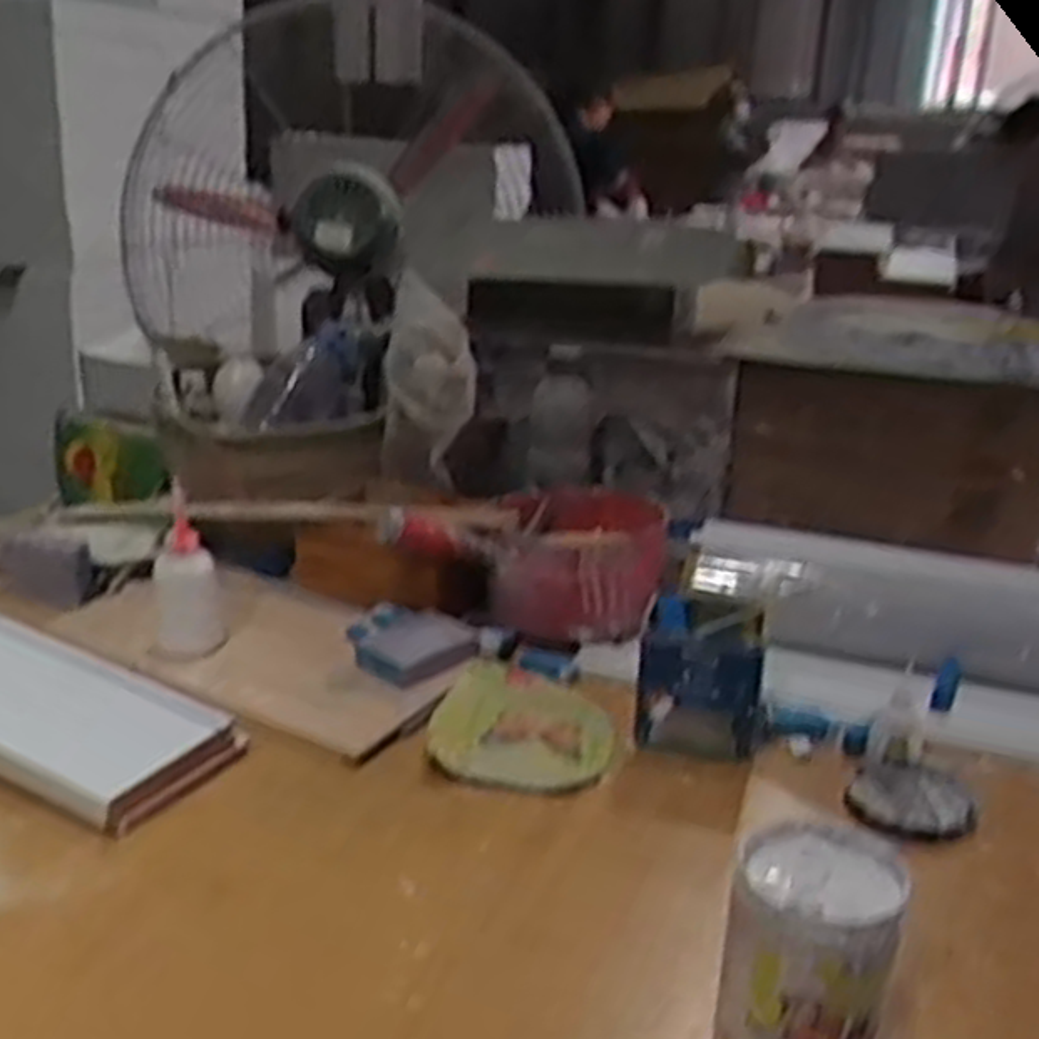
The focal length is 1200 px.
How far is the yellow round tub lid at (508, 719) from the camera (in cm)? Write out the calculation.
Edges: (430, 715), (615, 752)
Real size ≈ 16.5 cm
Size in pixels = √((615 - 430)² + (752 - 715)²) = 189 px
Depth = focal length × real size / size in pixels = 1200 × 16.5 / 189 = 104.8 cm
